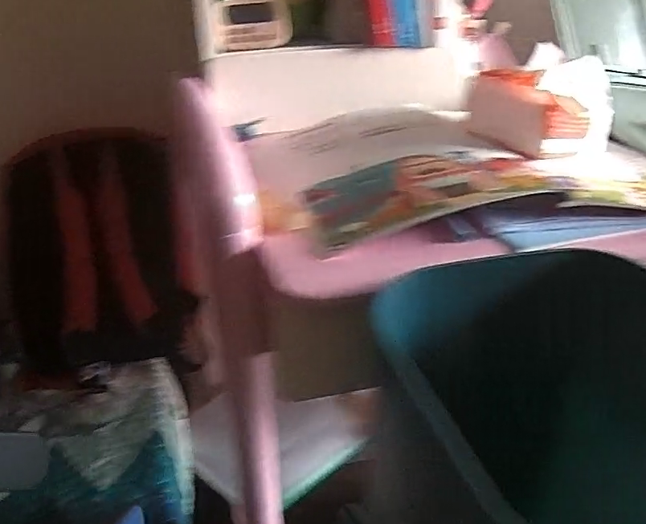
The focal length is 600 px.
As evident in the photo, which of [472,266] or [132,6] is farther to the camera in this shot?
[132,6]

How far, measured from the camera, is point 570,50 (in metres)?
0.781

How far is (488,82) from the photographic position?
0.521 m

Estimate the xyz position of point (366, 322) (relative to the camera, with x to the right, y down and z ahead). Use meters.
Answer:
(0.028, 0.038, 0.377)

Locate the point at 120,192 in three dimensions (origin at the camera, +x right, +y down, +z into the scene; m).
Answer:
(-0.276, -0.104, 0.797)

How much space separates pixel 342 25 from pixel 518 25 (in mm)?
347

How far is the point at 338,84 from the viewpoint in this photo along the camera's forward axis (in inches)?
26.59

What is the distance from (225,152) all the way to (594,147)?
1.209ft

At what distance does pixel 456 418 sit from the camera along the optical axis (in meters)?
0.434

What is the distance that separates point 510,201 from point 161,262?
1.759 ft

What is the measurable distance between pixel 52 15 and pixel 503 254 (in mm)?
689

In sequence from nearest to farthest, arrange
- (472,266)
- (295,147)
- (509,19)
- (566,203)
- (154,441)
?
(472,266), (566,203), (295,147), (154,441), (509,19)

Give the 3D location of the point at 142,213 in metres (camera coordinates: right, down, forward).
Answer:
(-0.249, -0.073, 0.811)

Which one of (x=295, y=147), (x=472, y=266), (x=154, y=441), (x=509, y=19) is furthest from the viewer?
(x=509, y=19)

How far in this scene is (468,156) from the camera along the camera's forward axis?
0.483 m

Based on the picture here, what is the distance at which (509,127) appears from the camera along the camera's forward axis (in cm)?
51.2

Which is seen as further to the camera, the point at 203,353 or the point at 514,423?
the point at 203,353

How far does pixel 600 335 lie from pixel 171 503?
0.509 meters

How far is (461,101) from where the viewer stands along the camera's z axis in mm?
725

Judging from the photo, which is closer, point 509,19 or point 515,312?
point 515,312

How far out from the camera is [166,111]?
0.828m

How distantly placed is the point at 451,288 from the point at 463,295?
12 mm

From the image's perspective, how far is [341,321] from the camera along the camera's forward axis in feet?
1.225
